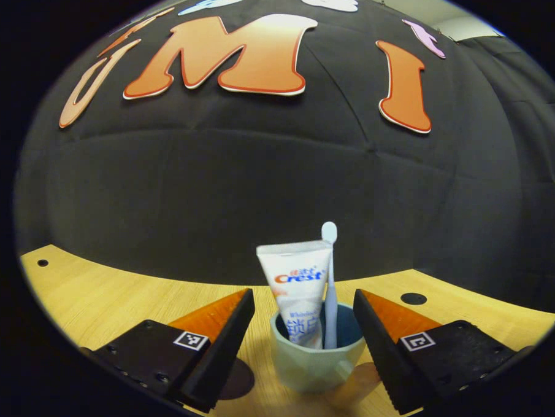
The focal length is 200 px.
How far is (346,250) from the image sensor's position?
14.24 inches

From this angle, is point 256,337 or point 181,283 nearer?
point 256,337

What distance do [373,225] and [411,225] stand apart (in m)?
0.118

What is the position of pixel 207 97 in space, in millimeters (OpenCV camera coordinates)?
(-132, -218, 279)

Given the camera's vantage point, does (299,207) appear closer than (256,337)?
No

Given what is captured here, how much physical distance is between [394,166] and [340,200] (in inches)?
6.09

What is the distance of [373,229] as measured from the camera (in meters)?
0.363

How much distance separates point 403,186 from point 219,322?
16.85 inches

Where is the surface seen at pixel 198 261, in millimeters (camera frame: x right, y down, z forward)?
(-144, 106, 321)

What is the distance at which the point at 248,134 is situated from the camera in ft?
0.991

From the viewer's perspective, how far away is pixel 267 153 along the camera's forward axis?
12.26 inches

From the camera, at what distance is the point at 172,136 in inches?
11.11

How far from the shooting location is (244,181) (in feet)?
1.026

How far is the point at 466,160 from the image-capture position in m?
0.387

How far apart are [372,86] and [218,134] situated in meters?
0.340

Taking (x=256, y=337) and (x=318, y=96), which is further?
(x=318, y=96)

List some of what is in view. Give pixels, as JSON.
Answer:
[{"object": "cup", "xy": [314, 357]}, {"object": "light blue toothbrush", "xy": [330, 290]}, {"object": "toothpaste tube", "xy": [298, 290]}]

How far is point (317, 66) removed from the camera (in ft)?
0.952
